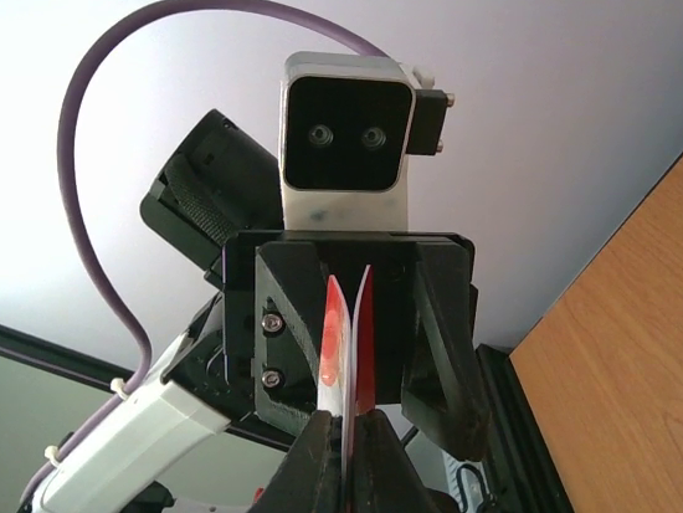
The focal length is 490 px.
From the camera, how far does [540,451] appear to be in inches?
19.16

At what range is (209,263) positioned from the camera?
0.27m

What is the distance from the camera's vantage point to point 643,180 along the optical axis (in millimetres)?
564

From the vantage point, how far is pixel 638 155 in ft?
1.81

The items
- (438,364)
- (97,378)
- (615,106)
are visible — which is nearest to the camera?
(438,364)

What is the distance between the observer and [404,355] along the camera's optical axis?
18.9 centimetres

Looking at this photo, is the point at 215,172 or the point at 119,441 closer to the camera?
the point at 215,172

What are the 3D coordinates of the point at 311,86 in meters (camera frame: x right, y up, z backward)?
(-0.009, 0.053, -0.152)

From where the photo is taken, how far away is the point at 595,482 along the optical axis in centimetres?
41.0

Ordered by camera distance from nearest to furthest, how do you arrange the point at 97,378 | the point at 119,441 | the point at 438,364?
the point at 438,364 → the point at 119,441 → the point at 97,378

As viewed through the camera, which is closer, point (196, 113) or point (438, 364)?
point (438, 364)

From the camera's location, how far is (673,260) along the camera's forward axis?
430 mm

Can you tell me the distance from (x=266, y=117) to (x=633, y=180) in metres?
0.43

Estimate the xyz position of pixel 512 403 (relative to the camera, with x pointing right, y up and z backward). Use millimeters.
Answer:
(199, -171, -561)

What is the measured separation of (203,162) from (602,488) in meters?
0.41

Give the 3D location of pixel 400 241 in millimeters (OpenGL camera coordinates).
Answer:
(22, 5, -178)

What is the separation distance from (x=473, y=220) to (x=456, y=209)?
0.088 feet

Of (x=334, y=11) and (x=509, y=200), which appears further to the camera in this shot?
(x=509, y=200)

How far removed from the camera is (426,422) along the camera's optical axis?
0.492ft

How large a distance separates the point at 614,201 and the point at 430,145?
49.7 cm

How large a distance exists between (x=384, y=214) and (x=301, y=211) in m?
0.03

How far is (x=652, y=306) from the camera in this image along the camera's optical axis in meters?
0.43

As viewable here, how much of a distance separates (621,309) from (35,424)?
0.80 m
